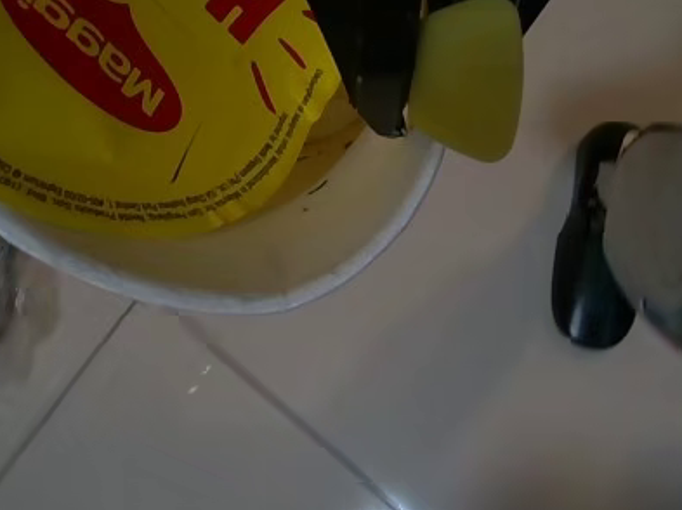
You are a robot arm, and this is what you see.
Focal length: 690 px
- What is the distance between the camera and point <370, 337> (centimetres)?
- 61.8 cm
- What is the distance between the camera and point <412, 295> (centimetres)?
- 61.5 cm
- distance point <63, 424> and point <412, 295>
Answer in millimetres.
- 354 mm
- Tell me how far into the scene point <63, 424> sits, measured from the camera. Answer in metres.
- 0.664 m
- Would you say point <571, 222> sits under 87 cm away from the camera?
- Yes
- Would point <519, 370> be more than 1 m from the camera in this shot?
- No
